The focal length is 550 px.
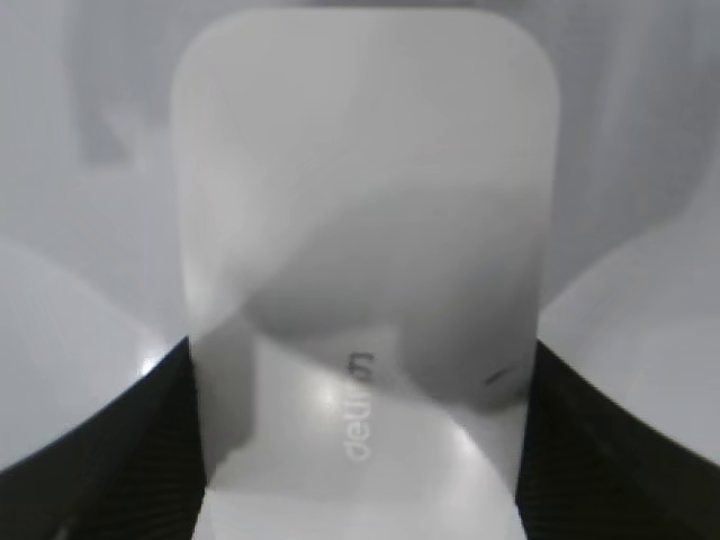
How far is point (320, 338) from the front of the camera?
9.5 cm

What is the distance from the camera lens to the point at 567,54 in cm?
10.2

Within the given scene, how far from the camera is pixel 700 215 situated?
0.381ft

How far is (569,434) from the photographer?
0.280 ft

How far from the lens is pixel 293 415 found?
0.330 ft

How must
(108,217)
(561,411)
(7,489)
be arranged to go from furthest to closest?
(108,217), (561,411), (7,489)

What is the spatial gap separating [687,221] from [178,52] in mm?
106

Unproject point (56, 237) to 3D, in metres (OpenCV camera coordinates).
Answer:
(-0.060, -0.002, 0.110)

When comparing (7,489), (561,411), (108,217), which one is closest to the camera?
(7,489)

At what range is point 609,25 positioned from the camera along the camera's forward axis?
0.331ft

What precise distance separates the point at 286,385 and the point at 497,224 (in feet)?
0.15

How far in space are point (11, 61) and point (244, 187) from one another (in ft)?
0.16

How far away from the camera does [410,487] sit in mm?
104

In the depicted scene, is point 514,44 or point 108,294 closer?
point 514,44

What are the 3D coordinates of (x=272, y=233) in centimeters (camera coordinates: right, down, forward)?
(-1.5, -0.3, 9.0)

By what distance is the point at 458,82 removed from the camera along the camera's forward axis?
8.2cm

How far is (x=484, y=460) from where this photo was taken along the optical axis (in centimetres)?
10.2

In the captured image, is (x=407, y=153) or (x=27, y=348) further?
(x=27, y=348)

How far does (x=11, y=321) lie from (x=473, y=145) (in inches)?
3.95

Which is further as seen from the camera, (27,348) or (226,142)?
(27,348)

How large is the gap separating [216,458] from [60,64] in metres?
0.08

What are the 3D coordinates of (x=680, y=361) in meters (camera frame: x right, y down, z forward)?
(0.074, 0.026, 0.130)

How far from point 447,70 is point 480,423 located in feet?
0.20
